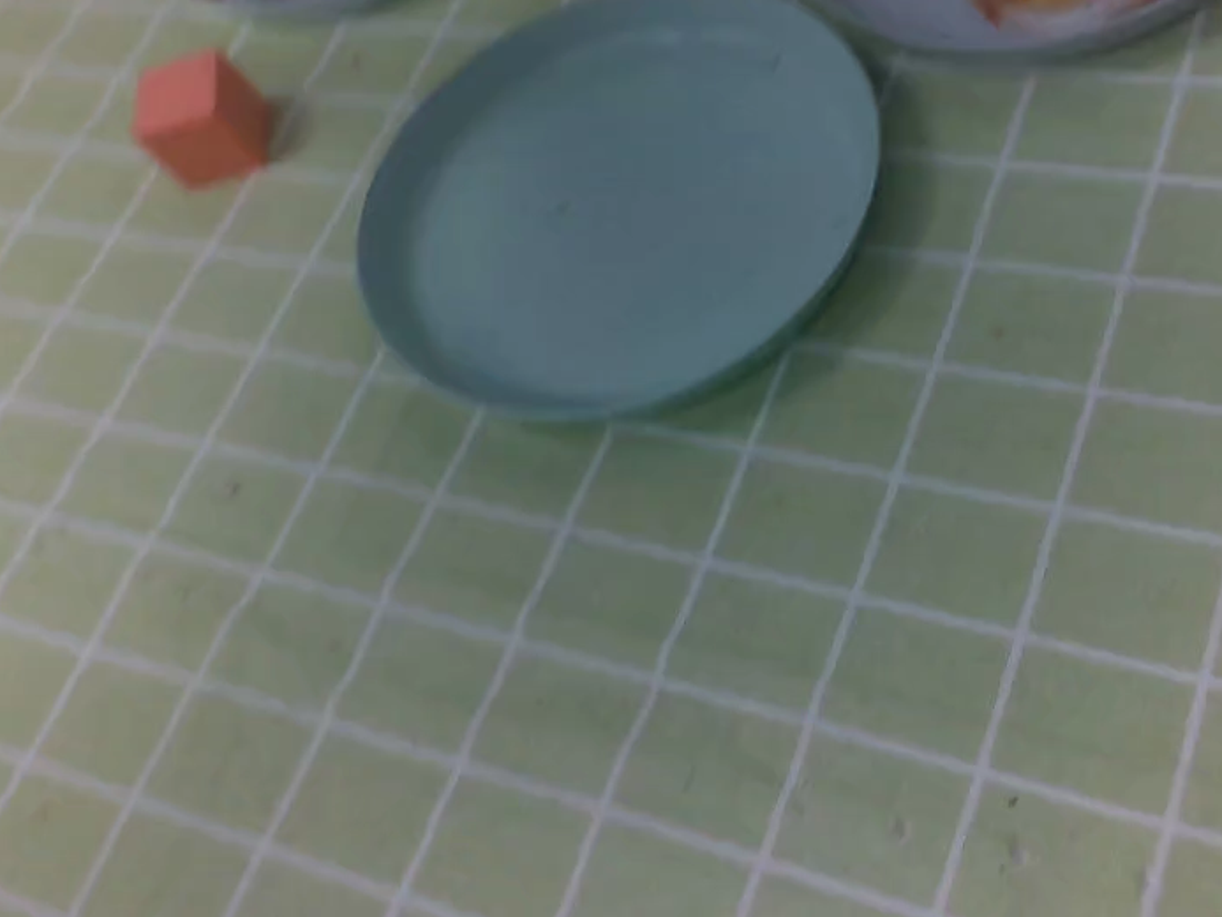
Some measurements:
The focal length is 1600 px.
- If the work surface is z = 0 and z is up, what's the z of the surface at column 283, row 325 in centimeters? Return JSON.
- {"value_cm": 0.0}
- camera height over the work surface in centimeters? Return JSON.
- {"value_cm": 40.7}
